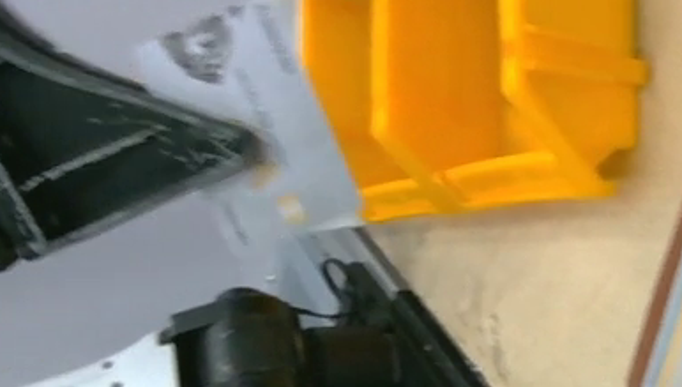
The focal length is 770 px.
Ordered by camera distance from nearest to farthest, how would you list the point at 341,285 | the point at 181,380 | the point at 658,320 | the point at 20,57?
the point at 20,57 < the point at 658,320 < the point at 181,380 < the point at 341,285

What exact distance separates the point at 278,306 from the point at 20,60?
0.859 feet

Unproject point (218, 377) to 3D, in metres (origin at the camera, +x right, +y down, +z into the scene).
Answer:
(-0.070, 0.108, 0.458)

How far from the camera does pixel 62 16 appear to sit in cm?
66.4

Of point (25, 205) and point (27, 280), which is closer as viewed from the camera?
point (25, 205)

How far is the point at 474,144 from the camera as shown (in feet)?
1.378

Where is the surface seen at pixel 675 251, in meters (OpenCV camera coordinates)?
(0.140, 0.024, 0.305)

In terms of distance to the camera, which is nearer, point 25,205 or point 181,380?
point 25,205

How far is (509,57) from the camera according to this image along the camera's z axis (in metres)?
0.304

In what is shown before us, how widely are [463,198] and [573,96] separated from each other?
10.8 centimetres

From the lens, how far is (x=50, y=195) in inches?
11.36

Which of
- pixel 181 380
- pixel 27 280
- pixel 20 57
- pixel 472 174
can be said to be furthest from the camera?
pixel 27 280

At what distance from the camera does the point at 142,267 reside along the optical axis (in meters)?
0.786

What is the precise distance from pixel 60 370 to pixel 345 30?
0.484 meters

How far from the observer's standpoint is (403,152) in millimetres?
406

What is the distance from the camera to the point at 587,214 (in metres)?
0.368

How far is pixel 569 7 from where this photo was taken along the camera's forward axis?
0.318 metres

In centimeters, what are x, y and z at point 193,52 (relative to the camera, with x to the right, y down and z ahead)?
(-5.1, -5.0, 29.4)

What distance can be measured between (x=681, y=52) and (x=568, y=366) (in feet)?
0.537

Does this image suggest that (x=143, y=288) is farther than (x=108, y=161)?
Yes

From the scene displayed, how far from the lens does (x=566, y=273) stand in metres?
0.381

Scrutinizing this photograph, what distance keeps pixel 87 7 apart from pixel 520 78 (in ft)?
1.527

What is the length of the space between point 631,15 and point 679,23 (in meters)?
0.027
